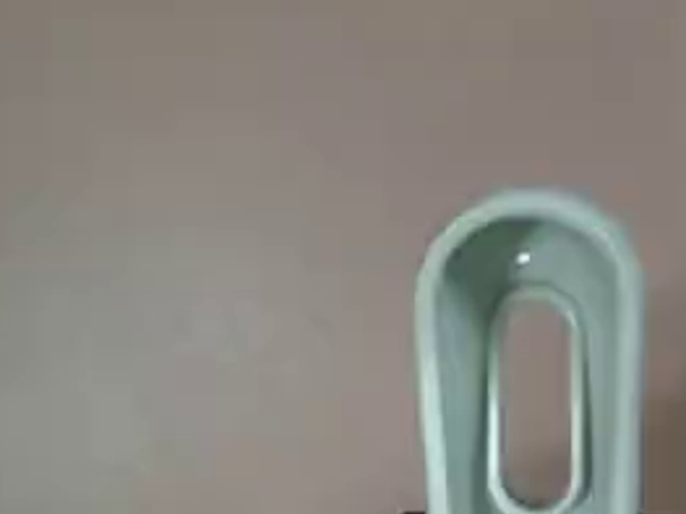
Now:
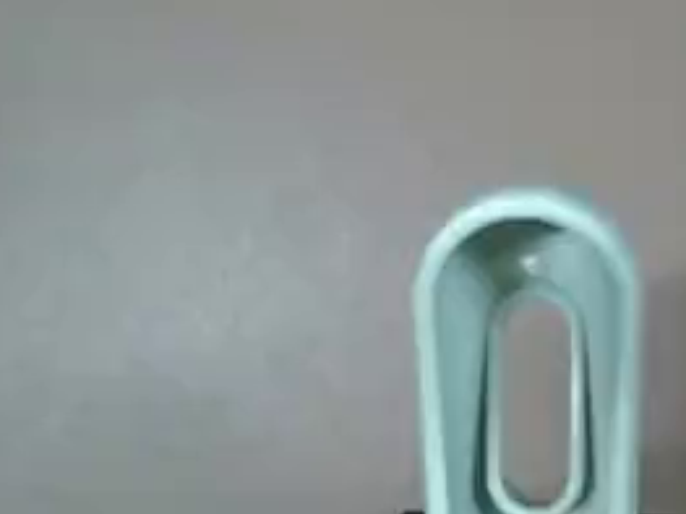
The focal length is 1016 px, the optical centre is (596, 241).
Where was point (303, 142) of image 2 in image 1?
[248, 161]
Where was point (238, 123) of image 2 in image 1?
[204, 160]
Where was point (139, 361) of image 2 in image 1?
[184, 318]
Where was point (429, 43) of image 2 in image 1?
[309, 82]
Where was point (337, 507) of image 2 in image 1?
[330, 370]
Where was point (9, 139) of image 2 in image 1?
[60, 207]
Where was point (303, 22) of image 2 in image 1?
[227, 88]
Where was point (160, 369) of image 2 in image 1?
[198, 319]
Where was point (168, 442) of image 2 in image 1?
[215, 361]
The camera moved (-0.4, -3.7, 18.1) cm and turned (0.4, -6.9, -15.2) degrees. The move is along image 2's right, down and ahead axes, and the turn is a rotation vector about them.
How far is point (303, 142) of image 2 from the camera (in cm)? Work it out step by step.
In image 1: (248, 161)
Lens distortion: small
Without the rotation = (248, 161) rotated by (-0.4, 6.9, 15.2) degrees = (409, 101)
Shift in x = 409 - 303 = 106 px
Pixels from centre = 409 - 596 = -187 px
Depth = (focal length * move right - pixels from centre * move ahead) / shift = (1016 * (-0.4) - (-187) * 18.1) / 106 = (-406.4 - (-3384.7)) / 106 = 2978.3 / 106 = 28.1 cm
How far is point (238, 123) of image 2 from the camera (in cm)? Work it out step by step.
In image 1: (204, 160)
Lens distortion: small
Without the rotation = (204, 160) rotated by (-0.4, 6.9, 15.2) degrees = (370, 89)
Shift in x = 370 - 238 = 132 px
Pixels from centre = 370 - 596 = -226 px
Depth = (focal length * move right - pixels from centre * move ahead) / shift = (1016 * (-0.4) - (-226) * 18.1) / 132 = (-406.4 - (-4090.6)) / 132 = 3684.2 / 132 = 27.9 cm
